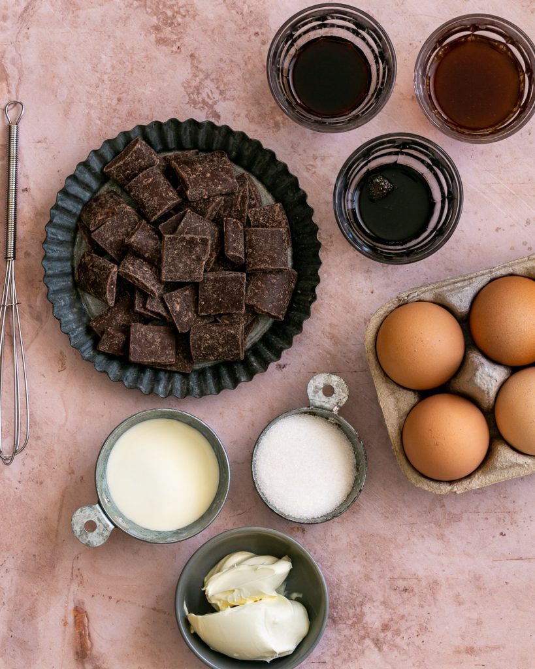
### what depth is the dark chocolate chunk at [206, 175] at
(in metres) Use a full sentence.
In this image, the depth of the dark chocolate chunk at [206, 175] is roughly 0.500 metres.

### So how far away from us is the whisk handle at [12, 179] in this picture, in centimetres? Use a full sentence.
The estimated depth of the whisk handle at [12, 179] from the camera is 51.6 centimetres.

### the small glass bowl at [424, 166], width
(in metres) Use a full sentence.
The small glass bowl at [424, 166] measures 0.067 metres across.

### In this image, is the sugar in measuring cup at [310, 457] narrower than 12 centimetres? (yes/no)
yes

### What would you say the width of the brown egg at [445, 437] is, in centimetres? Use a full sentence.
A grasp on the brown egg at [445, 437] requires a jaw opening of about 4.2 centimetres.

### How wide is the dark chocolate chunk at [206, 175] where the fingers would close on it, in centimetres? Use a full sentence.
The dark chocolate chunk at [206, 175] is approximately 2.8 centimetres in width.

